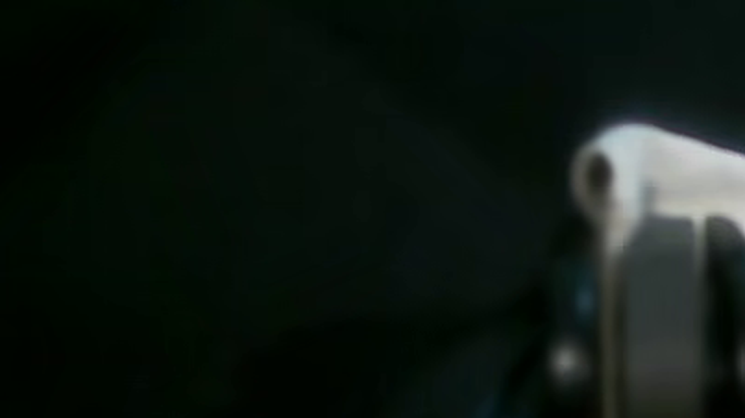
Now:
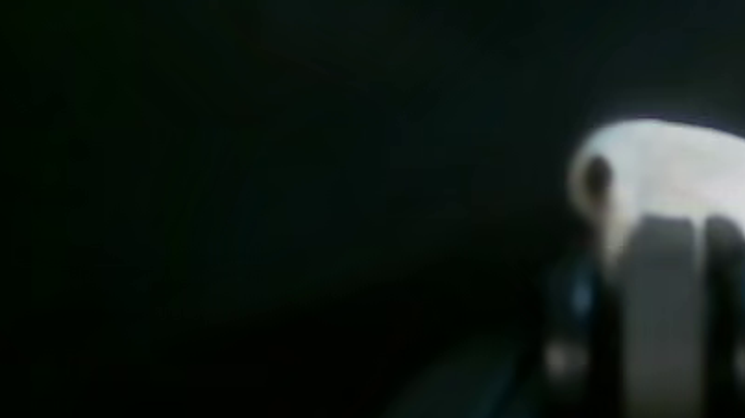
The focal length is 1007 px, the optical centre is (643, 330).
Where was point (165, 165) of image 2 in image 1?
[294, 315]
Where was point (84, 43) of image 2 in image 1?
[222, 172]
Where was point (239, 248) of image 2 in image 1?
[362, 414]
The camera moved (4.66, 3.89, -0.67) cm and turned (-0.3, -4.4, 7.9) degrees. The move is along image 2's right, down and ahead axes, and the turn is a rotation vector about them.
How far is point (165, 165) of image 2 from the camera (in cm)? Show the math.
In image 1: (294, 315)
Lens distortion: small
Corrected for the turn = (294, 315) rotated by (0.3, 4.4, -7.9) degrees = (379, 352)
Parallax in x = 379 - 165 = 214 px
Pixels from centre = 379 - 643 = -264 px
Depth = (focal length × move right - pixels from centre × move ahead) / parallax = (1007 × 4.66 - (-264) × (-0.67)) / 214 = (4692.62 - 176.88) / 214 = 4515.74 / 214 = 21.1 cm
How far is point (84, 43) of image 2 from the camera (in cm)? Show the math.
In image 1: (222, 172)
Lens distortion: small
Corrected for the turn = (222, 172) rotated by (0.3, 4.4, -7.9) degrees = (292, 224)
Parallax in x = 292 - 84 = 208 px
Pixels from centre = 292 - 643 = -351 px
Depth = (focal length × move right - pixels from centre × move ahead) / parallax = (1007 × 4.66 - (-351) × (-0.67)) / 208 = (4692.62 - 235.17) / 208 = 4457.45 / 208 = 21.4 cm
